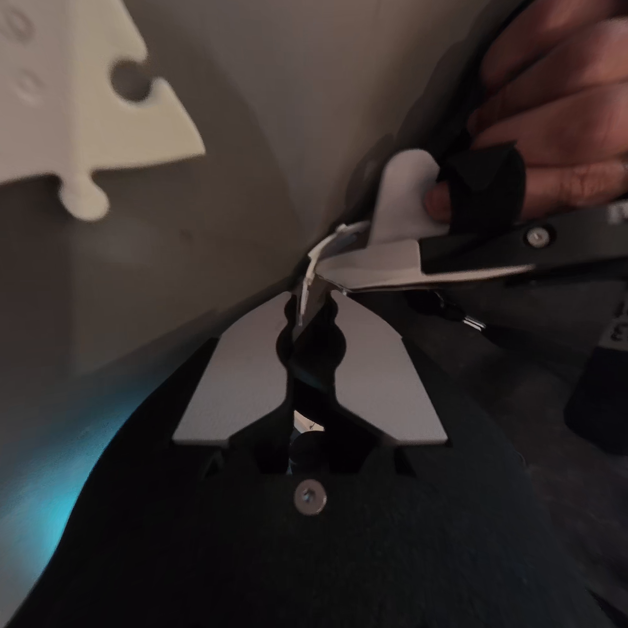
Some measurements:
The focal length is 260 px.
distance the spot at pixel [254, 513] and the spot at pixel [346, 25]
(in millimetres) About 105 millimetres.
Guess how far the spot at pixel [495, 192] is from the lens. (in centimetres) About 9 centimetres.
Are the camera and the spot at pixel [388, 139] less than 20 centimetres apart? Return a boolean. True
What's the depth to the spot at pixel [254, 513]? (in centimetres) About 5 centimetres.
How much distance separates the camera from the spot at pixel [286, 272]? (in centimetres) About 13 centimetres.
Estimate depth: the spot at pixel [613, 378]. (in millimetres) About 118 millimetres.
